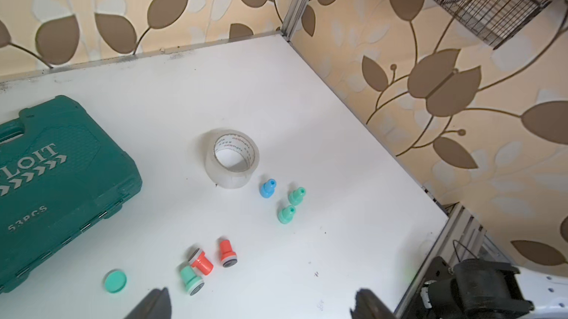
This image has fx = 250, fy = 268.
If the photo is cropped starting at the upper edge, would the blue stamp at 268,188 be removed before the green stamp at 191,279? Yes.
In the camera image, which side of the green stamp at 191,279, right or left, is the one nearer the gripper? Right.
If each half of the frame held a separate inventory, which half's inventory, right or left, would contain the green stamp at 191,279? Left.
